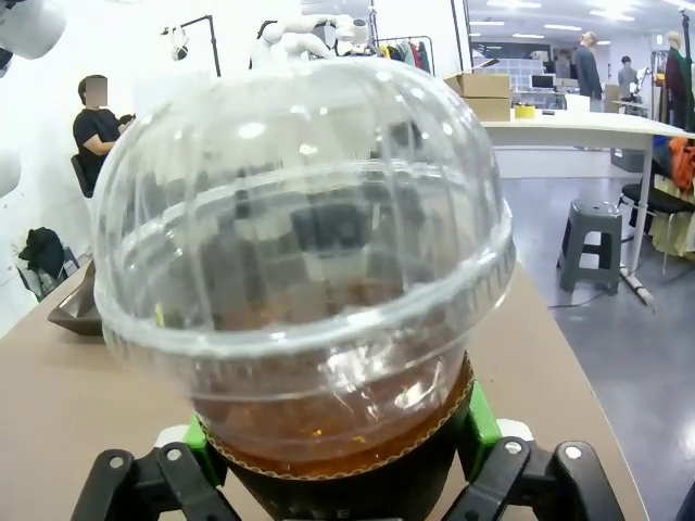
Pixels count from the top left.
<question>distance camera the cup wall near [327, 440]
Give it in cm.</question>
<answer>8.0cm</answer>
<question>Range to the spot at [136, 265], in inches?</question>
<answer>2.9in</answer>
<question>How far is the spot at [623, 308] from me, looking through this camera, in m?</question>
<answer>1.526m</answer>
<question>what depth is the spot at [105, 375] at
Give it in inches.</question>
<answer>10.8in</answer>
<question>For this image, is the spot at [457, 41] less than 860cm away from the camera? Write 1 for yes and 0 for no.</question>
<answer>1</answer>
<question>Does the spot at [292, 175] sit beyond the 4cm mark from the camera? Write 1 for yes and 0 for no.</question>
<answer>1</answer>
